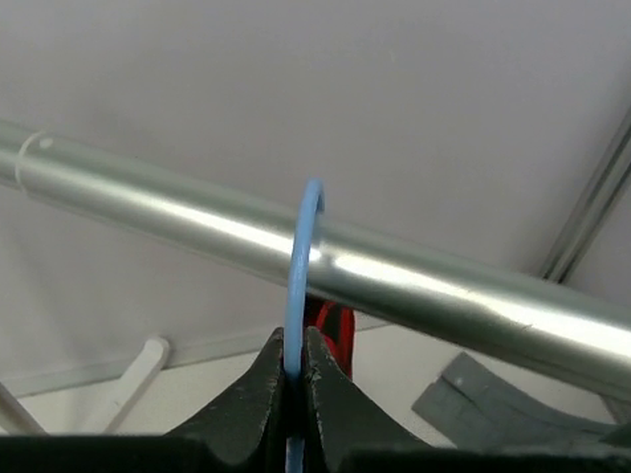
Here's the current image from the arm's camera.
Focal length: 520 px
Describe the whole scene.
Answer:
A shiny silver bar slants across the view in front of a plain pale wall, with a thin light blue curved piece at its middle. Black gripper fingers reach up from the bottom edge, with something red and black just behind them. A curved grey piece lies at the lower right, and a white bar with a rounded end is at the lower left.
How far are the silver rail seen at (150,203) and pixel (480,301) from each other?
Answer:
0.080 m
Depth estimate for the silver rail seen at (150,203), please.
Answer:
0.127 m
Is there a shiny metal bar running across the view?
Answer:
Yes, there is
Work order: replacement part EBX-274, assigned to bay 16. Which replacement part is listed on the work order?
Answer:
EBX-274
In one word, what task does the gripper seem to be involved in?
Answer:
Hanging
farther from camera: pixel (477,33) or pixel (121,261)?
Answer:
pixel (121,261)
